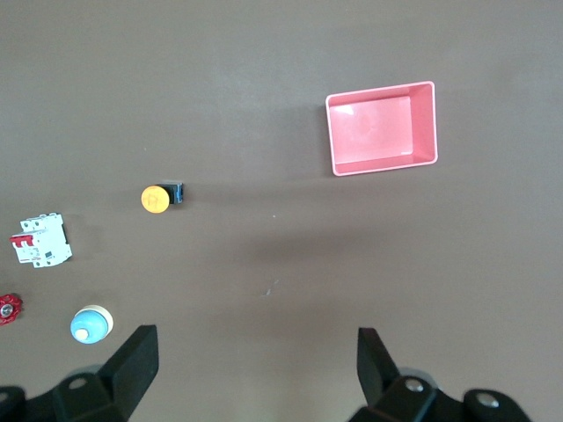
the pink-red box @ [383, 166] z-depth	48cm
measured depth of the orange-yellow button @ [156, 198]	47cm
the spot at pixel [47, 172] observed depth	54cm
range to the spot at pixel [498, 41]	49cm
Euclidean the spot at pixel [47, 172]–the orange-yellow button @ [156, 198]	22cm
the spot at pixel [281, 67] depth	51cm
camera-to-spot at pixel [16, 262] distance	58cm
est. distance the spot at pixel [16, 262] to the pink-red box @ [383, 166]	63cm
